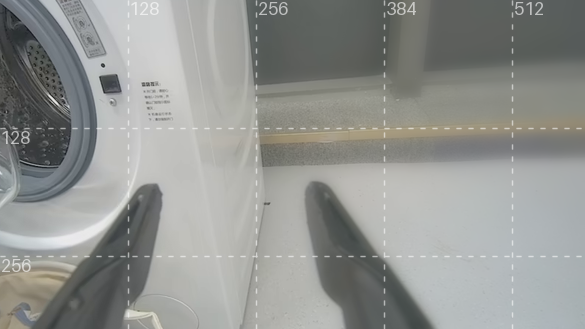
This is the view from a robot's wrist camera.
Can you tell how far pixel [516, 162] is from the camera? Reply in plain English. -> Maybe 1112 mm.
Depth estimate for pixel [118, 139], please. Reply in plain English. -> The camera is 436 mm from pixel [118, 139].
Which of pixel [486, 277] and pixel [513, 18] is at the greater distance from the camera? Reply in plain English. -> Pixel [513, 18] is the more distant one.
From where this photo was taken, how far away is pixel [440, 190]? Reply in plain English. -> It's about 1018 mm away.
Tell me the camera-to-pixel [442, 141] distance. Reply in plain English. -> It's 1105 mm away.
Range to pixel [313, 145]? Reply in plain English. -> It's roughly 1127 mm from the lens.
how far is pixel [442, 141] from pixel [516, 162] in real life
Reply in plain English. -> About 206 mm apart.
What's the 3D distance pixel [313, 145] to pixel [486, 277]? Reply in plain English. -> ~546 mm
